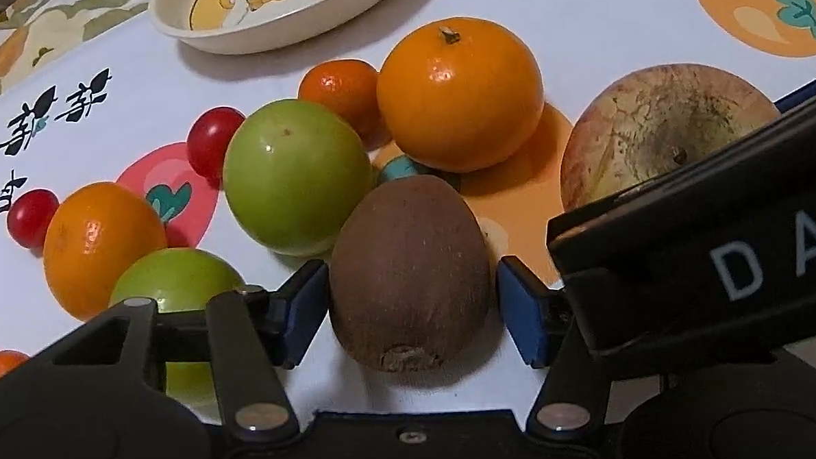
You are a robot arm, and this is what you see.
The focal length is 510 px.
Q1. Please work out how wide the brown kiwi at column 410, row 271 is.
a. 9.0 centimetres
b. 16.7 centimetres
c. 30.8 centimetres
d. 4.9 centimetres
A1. d. 4.9 centimetres

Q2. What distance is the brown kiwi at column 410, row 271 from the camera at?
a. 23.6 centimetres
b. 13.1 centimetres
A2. b. 13.1 centimetres

